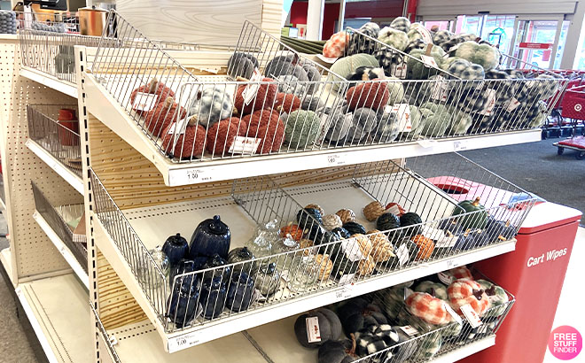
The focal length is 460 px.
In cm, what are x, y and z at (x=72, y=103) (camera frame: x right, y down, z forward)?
(-108, -38, 224)

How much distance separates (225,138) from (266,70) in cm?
59

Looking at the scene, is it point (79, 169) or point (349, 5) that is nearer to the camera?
point (79, 169)

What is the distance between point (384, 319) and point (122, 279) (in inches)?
36.1

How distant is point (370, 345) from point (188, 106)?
1000mm

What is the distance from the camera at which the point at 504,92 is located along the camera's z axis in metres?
1.56

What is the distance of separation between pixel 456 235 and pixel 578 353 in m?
1.44

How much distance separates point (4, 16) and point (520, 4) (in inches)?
389

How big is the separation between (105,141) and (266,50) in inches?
27.9

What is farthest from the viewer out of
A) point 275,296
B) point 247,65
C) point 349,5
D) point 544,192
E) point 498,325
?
point 349,5

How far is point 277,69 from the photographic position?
1.48 m

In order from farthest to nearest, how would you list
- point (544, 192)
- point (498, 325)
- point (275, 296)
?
point (544, 192), point (498, 325), point (275, 296)

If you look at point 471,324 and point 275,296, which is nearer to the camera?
point 275,296

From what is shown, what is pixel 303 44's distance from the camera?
204cm

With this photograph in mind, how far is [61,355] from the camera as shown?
185cm

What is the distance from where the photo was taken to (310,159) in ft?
3.81

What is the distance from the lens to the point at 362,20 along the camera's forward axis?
13945mm

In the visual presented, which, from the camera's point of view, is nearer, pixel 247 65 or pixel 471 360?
pixel 247 65

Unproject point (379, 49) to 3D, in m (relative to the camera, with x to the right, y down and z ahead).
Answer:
(0.31, -0.47, 1.64)

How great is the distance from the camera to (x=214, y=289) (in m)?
1.10

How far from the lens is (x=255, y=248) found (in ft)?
4.54

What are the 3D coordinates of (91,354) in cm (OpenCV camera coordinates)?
(-82, 71, 187)

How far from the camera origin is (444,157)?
6.89 metres
